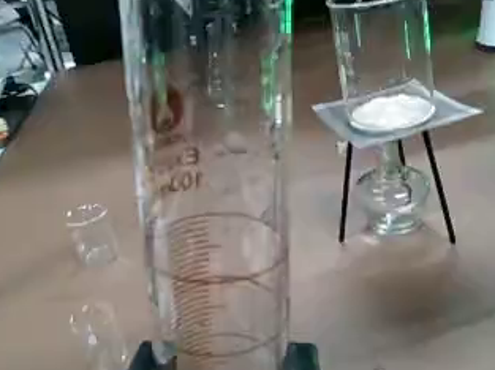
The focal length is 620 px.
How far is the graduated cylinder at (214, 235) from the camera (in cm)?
12.9
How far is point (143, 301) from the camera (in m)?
0.62
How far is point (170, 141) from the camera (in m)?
0.12
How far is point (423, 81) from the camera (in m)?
0.58
